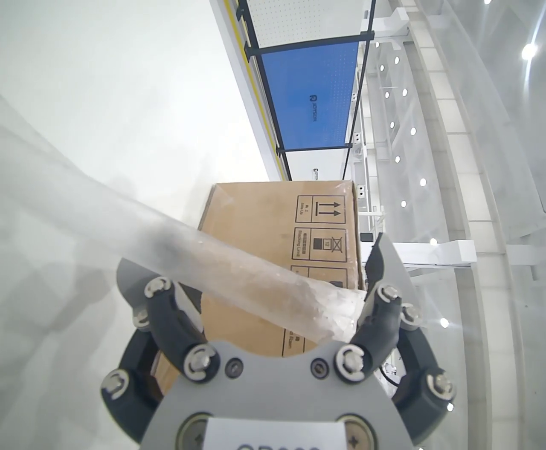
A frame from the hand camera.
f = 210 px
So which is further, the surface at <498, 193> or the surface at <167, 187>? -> I'd go with the surface at <498, 193>.
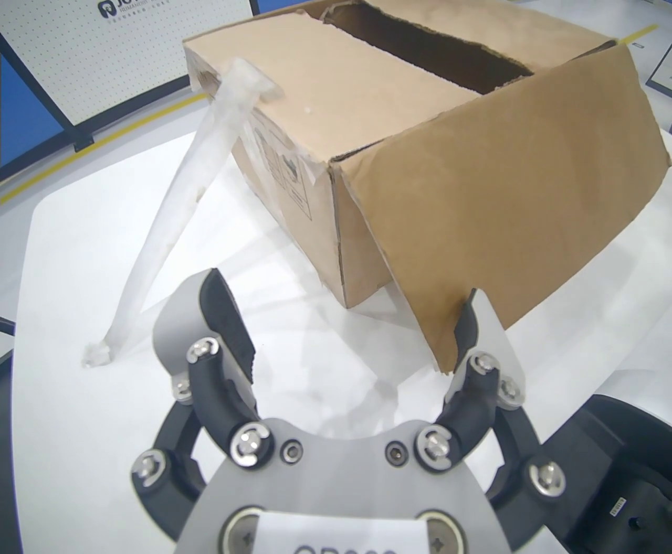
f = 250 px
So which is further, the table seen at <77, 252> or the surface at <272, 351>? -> I'd go with the table seen at <77, 252>.
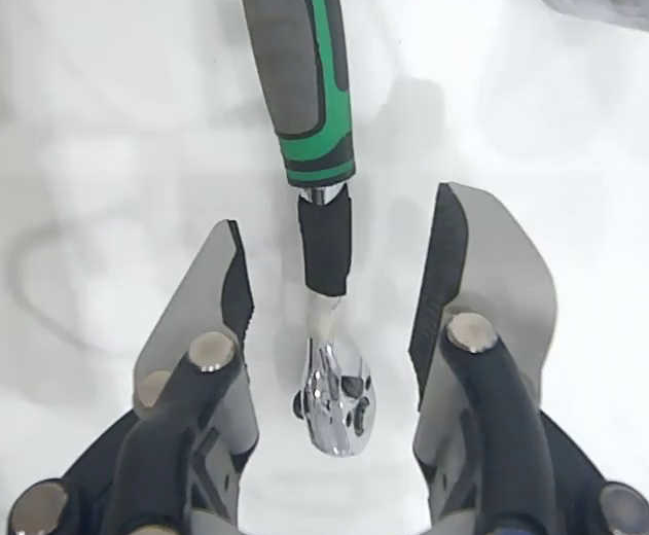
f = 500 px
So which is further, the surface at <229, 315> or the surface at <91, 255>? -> I'd go with the surface at <91, 255>.
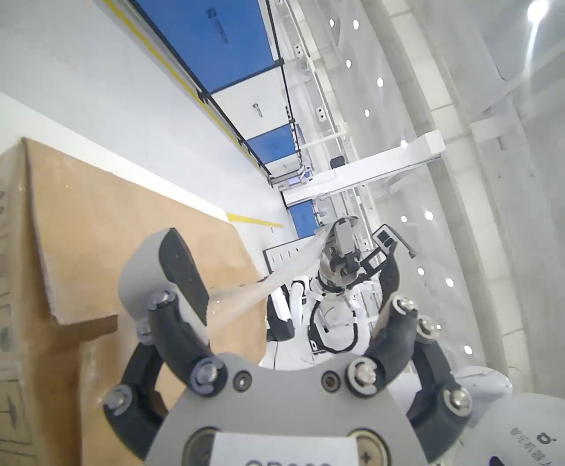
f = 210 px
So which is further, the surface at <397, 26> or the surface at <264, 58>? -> I'd go with the surface at <397, 26>.
